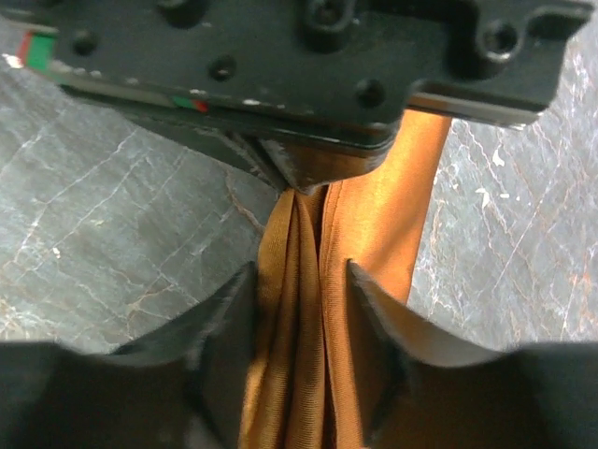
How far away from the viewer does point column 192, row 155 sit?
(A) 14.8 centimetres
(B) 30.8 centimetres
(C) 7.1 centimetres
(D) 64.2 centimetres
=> A
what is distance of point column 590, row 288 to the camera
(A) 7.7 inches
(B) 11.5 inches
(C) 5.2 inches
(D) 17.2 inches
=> B
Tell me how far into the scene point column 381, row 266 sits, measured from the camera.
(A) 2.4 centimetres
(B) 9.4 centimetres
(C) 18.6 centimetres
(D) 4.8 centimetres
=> C
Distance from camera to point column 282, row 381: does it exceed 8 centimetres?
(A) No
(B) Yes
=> B
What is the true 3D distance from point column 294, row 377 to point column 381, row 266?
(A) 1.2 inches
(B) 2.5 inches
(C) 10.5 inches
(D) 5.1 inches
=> B
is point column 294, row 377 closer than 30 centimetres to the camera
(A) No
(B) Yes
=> B
